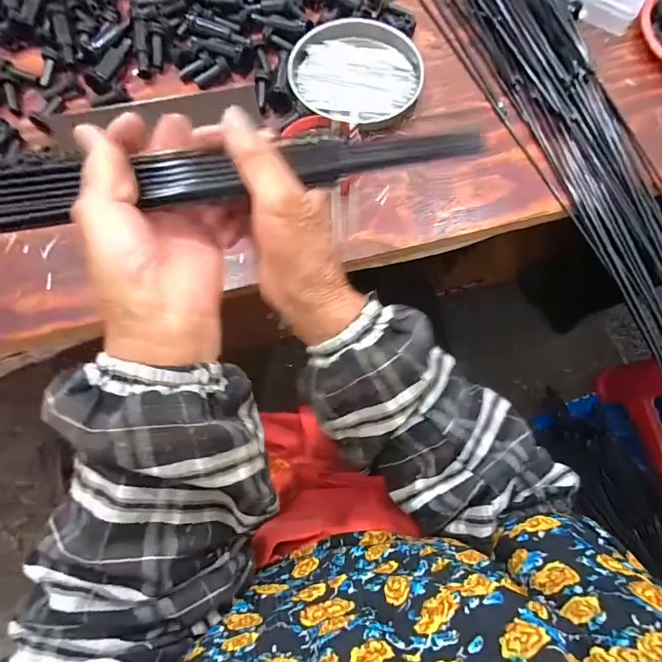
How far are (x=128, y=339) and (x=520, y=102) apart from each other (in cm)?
44.3

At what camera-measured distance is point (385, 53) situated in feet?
1.56

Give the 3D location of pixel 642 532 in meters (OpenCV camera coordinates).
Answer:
(0.712, 0.461, 0.831)

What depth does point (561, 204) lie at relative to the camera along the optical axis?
0.40 meters

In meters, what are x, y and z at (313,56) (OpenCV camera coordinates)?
(-0.014, -0.288, 0.476)

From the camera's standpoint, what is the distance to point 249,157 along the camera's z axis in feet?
0.83

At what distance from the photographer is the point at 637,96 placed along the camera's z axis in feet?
1.44

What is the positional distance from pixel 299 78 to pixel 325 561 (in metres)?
0.46

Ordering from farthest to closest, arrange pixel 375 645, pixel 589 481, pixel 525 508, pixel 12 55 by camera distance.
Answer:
pixel 589 481
pixel 12 55
pixel 525 508
pixel 375 645

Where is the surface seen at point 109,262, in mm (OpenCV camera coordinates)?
(-110, -33, 228)

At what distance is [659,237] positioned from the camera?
0.38 m

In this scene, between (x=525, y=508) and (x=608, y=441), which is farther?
(x=608, y=441)

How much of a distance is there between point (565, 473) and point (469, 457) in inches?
2.79

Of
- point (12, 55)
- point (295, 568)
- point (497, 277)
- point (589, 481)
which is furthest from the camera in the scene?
point (497, 277)

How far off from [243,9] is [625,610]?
619 mm

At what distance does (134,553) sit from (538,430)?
3.209 ft

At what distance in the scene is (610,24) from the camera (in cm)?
46.5

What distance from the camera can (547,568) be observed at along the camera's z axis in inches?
8.06

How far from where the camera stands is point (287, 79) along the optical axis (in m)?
0.45

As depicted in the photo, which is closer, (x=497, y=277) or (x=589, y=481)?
(x=589, y=481)

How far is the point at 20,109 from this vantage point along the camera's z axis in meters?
0.47

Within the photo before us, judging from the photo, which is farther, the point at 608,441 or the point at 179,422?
the point at 608,441

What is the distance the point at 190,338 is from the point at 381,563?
187 millimetres
